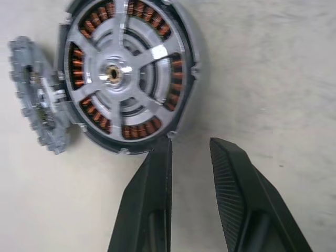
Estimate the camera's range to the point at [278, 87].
10.5 centimeters

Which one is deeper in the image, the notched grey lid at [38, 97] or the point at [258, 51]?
the notched grey lid at [38, 97]

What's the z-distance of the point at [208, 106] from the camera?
12.2 centimeters

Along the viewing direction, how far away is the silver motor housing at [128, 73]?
10.8 centimeters

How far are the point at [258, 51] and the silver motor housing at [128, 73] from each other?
6.8 centimeters

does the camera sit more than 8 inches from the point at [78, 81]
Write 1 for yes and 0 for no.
0

